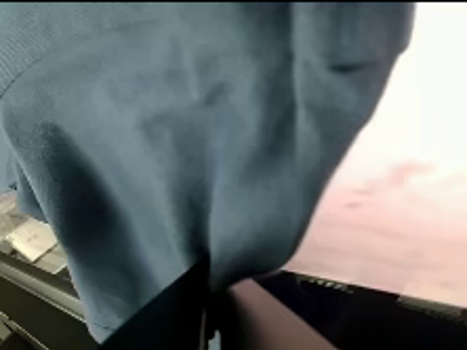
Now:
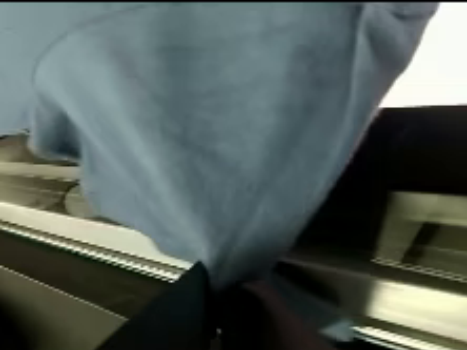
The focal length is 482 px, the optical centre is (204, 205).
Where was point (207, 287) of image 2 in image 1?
on the gripper
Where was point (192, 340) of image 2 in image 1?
on the gripper
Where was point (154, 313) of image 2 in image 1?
on the gripper
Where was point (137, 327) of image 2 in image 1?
on the gripper
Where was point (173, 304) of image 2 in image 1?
on the gripper
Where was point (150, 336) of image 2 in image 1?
on the gripper
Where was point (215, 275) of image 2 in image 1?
on the gripper
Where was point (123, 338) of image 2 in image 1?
on the gripper
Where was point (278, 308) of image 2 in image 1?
on the gripper
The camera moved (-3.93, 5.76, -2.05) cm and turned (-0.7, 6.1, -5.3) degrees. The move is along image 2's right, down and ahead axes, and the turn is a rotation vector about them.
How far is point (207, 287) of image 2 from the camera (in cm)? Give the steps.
Same point in image 1: it moves with the camera, so can't triangulate
Estimated depth ≈ 14.0 cm
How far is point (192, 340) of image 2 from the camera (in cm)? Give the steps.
Same point in image 1: it moves with the camera, so can't triangulate
Estimated depth ≈ 11.7 cm
